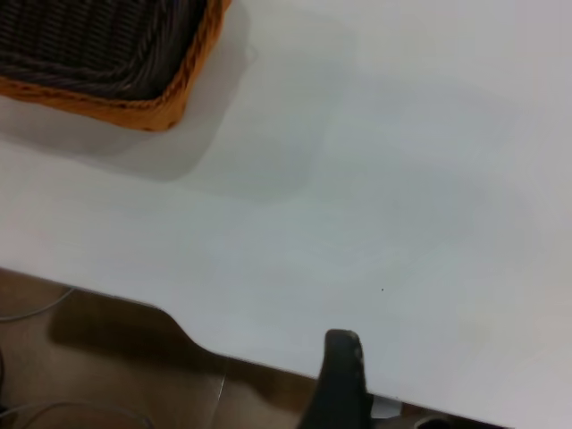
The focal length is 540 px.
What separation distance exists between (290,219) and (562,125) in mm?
259

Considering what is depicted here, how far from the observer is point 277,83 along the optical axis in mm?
507

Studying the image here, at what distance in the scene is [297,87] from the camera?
19.90 inches

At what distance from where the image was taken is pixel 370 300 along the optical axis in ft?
1.474

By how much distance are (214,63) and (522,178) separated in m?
0.296

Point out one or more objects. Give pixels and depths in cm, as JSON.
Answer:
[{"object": "black basket", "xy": [98, 45], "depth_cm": 49.9}]

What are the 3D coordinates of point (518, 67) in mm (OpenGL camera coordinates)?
(221, 141, -510)

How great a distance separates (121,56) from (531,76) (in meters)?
0.375

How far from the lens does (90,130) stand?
494 mm

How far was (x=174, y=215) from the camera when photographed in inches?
18.57

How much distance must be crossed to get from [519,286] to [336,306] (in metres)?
0.151

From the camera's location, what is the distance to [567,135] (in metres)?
0.489

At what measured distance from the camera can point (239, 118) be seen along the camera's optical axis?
49.7cm

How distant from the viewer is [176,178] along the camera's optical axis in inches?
18.96

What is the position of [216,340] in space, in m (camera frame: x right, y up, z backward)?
(-0.052, -0.098, -0.442)
